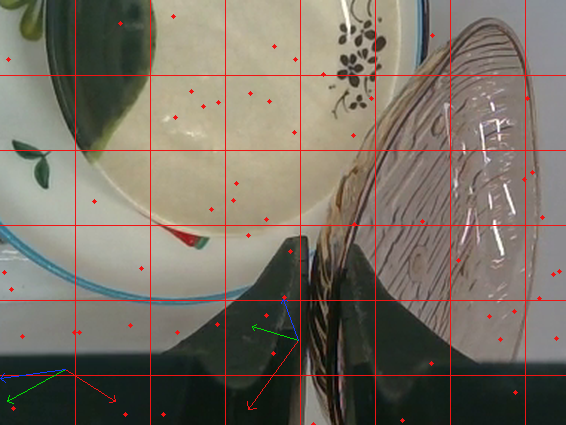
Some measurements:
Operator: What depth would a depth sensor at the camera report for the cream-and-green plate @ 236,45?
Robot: 22.8 cm
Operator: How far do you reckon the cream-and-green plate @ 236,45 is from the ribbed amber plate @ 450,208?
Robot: 10.5 cm
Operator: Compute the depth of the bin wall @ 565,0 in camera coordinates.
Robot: 26.9 cm
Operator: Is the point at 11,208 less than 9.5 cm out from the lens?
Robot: no
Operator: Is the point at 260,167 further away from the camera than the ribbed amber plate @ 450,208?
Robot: yes
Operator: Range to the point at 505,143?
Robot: 20.0 cm
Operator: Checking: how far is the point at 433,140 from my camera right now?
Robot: 17.6 cm
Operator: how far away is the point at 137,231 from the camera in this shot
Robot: 22.5 cm
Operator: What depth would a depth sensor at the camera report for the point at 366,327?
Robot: 8.9 cm
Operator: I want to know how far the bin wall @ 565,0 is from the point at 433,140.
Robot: 15.4 cm
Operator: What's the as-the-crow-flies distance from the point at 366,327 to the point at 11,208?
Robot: 14.3 cm
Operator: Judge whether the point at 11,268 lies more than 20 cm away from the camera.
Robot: yes
